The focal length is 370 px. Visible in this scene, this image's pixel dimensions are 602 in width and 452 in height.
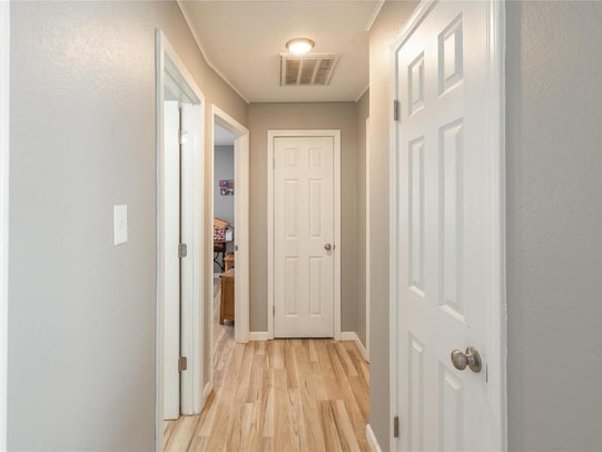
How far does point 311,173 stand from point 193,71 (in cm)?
167

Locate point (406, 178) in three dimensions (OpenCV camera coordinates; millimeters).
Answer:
(430, -192, 1497)

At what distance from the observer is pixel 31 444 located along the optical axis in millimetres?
807

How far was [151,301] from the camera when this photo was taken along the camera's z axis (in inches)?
64.3

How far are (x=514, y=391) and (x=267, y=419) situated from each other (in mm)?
1844

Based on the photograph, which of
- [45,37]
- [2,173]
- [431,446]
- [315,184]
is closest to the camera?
[2,173]

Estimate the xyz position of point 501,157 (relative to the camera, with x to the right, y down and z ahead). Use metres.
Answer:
(0.47, -0.16, 0.85)

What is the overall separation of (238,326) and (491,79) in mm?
3280

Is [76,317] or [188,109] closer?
[76,317]

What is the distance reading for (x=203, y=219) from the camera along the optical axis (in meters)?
2.49

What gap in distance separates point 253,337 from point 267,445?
1.72 metres

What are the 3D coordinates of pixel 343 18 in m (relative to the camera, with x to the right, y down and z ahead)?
(0.24, -1.17, 2.10)

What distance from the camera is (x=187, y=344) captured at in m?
2.39

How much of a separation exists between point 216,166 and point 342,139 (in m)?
4.34

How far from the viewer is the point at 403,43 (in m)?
1.52

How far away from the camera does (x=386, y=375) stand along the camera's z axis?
180 centimetres

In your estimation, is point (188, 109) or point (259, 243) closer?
point (188, 109)

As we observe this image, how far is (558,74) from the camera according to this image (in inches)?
27.1

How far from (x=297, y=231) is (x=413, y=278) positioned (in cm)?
235

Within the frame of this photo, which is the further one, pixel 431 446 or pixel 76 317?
pixel 431 446

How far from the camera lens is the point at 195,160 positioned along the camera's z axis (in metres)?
2.40

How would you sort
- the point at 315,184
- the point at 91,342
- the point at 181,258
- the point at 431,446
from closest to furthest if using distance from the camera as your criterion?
the point at 91,342 < the point at 431,446 < the point at 181,258 < the point at 315,184

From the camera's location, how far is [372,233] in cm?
206
